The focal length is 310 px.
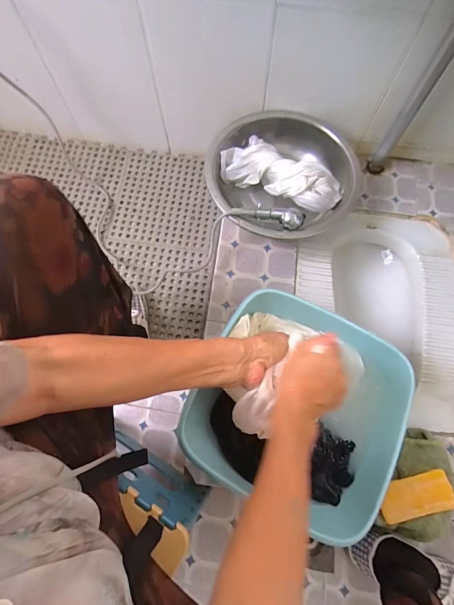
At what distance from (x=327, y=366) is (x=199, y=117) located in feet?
3.46

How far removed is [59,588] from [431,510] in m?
0.57

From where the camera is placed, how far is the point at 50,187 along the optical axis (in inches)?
13.73

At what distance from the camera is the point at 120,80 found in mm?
930

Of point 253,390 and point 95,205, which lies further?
point 95,205

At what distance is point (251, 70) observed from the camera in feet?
2.93

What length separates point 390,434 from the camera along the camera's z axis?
48.7cm

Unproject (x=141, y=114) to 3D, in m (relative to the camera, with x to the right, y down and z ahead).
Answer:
(-0.298, -0.652, 1.076)

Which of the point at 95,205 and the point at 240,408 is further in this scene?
the point at 95,205

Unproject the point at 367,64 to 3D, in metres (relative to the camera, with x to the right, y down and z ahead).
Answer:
(0.277, -0.470, 0.612)

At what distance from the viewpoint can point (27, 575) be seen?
0.18 meters

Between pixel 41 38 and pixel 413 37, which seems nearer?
pixel 413 37

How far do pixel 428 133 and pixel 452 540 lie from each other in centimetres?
87.0

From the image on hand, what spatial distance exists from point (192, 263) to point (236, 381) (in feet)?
1.55

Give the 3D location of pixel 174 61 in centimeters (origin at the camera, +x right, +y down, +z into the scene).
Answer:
(-14.1, -65.4, 83.9)

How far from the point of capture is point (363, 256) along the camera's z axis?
78.8 cm

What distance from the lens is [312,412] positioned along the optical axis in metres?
0.37

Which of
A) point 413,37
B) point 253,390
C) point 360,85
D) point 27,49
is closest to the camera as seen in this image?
point 253,390

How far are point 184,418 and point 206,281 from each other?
38.2 centimetres

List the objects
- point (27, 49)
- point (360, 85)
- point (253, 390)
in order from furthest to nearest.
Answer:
point (27, 49) → point (360, 85) → point (253, 390)

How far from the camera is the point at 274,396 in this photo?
41.1 centimetres

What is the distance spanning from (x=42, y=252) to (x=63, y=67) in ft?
2.99

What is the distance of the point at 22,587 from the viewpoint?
17.1cm
